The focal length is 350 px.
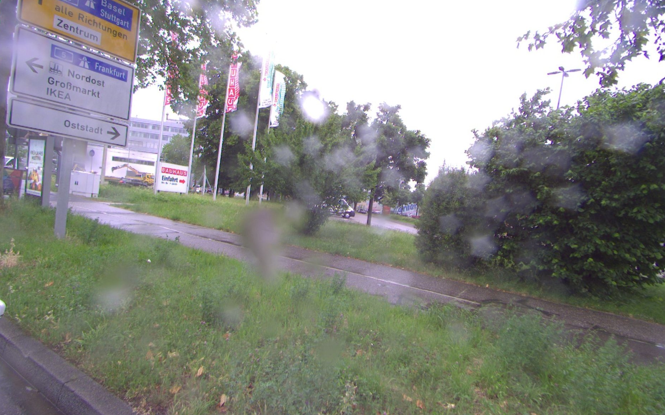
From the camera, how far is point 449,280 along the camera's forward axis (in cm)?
874

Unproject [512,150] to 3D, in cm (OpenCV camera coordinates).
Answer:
(466, -140, 906)

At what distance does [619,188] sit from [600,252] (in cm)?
142

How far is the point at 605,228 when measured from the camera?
23.4ft

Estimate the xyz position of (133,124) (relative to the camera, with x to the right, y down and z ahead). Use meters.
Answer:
(-4.26, -1.70, 7.55)

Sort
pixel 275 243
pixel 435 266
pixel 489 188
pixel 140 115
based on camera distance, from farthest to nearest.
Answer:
1. pixel 275 243
2. pixel 435 266
3. pixel 489 188
4. pixel 140 115

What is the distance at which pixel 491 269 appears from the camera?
10.2 m

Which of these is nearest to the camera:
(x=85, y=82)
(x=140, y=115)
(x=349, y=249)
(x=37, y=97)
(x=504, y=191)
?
(x=37, y=97)

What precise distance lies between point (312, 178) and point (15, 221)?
7839mm

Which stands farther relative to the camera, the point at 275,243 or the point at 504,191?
the point at 275,243

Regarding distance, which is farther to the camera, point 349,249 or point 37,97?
point 349,249

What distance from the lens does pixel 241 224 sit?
14425 millimetres

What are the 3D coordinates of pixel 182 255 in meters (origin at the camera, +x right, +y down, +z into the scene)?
(-2.64, 0.81, 6.15)

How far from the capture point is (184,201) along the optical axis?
70.3ft

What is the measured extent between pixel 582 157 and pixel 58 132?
10.8m

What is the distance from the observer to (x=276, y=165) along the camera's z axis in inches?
463

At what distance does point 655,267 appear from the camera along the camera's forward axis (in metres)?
6.91

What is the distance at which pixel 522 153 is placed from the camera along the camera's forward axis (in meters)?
8.22

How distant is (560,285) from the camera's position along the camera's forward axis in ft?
27.3

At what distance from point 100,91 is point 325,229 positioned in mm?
10521

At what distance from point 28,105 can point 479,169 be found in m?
10.1

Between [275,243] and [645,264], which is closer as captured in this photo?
[645,264]

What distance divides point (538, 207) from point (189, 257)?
779 cm
